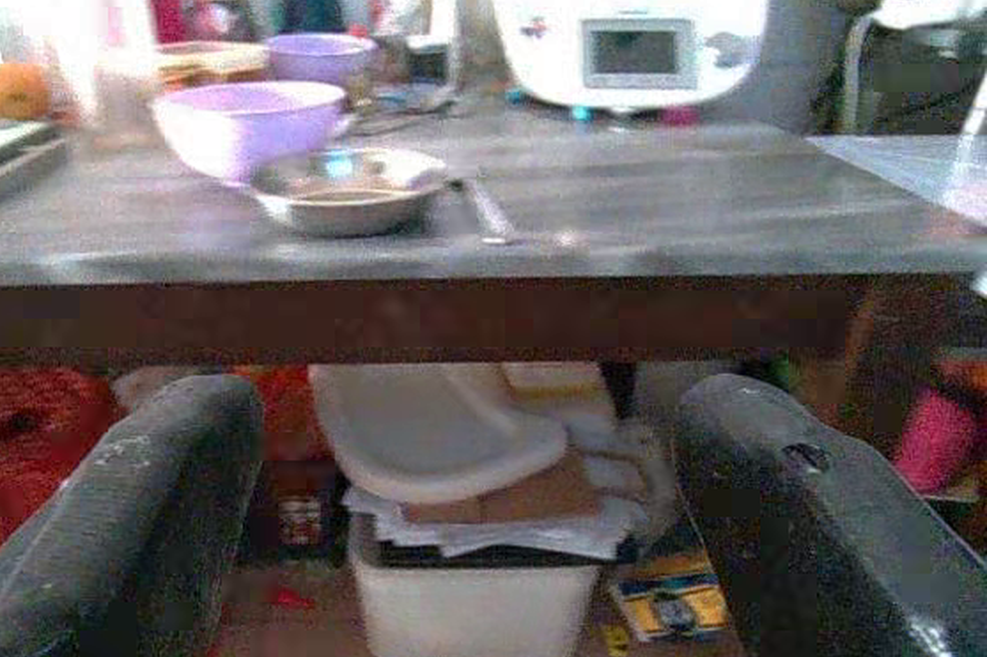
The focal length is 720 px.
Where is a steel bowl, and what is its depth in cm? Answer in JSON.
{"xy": [358, 206], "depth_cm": 42.3}
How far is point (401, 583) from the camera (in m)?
0.883
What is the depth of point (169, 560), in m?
0.068
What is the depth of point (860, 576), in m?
0.061
